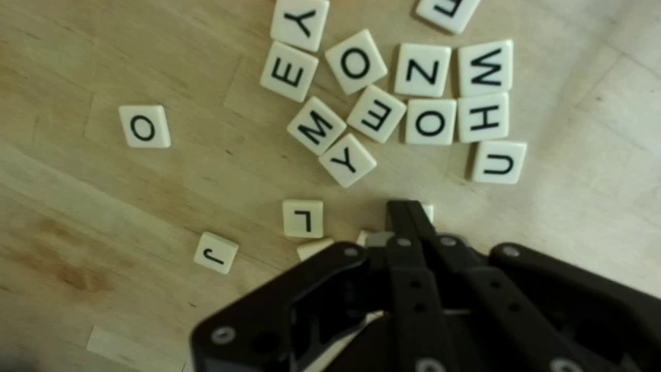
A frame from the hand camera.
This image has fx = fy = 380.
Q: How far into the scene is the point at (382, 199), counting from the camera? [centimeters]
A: Around 17.3 centimeters
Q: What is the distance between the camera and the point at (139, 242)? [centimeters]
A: Around 19.6 centimeters
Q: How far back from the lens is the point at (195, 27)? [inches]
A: Around 5.8 inches
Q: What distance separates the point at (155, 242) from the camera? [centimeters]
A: Around 19.5 centimeters
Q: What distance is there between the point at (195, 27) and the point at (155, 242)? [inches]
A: Around 4.3 inches
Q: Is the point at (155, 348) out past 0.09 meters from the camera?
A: Yes
